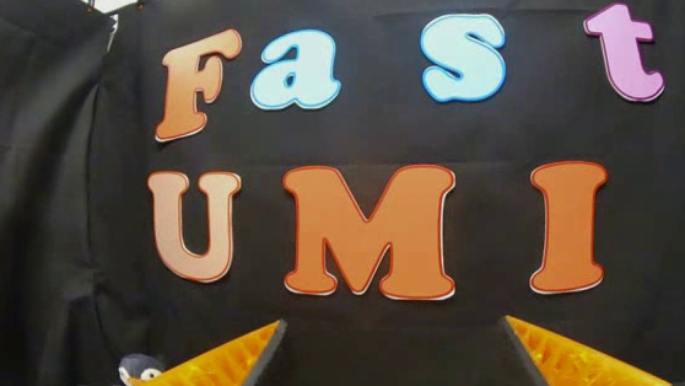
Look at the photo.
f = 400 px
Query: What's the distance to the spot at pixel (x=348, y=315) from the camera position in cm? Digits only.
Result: 79.0
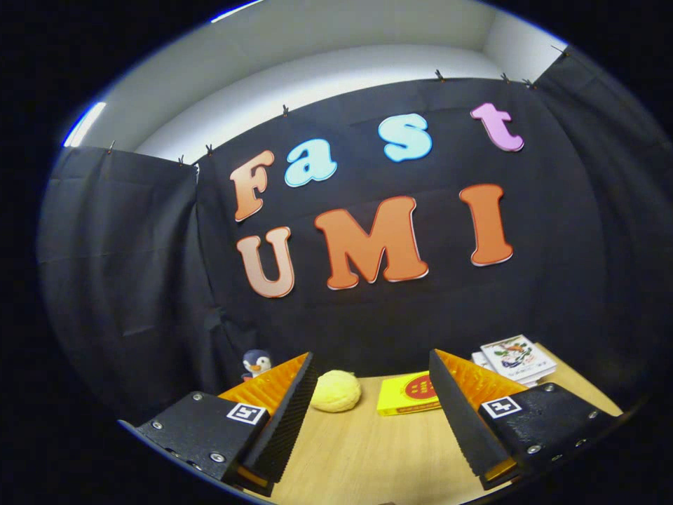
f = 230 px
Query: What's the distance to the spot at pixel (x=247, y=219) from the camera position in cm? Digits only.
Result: 95.7
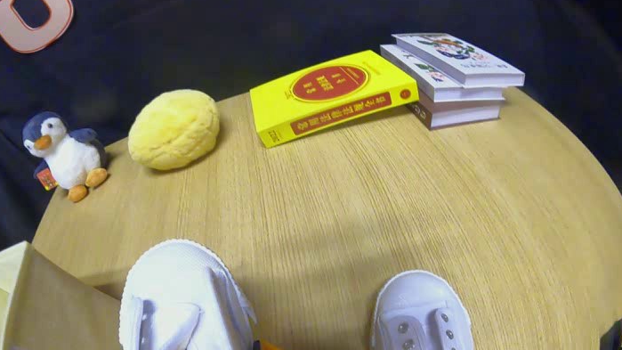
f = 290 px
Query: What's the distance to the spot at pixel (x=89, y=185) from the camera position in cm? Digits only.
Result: 46.8
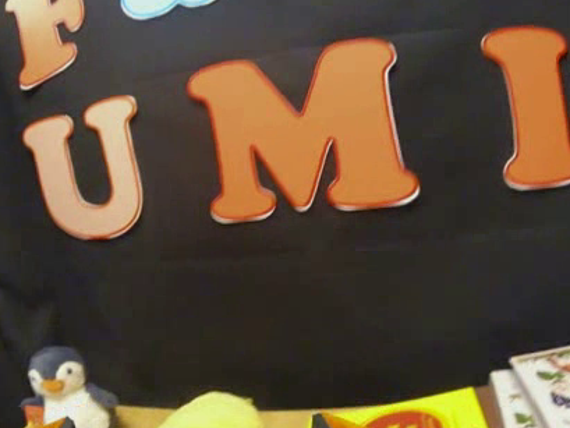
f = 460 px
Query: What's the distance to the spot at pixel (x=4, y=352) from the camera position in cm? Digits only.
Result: 94.1
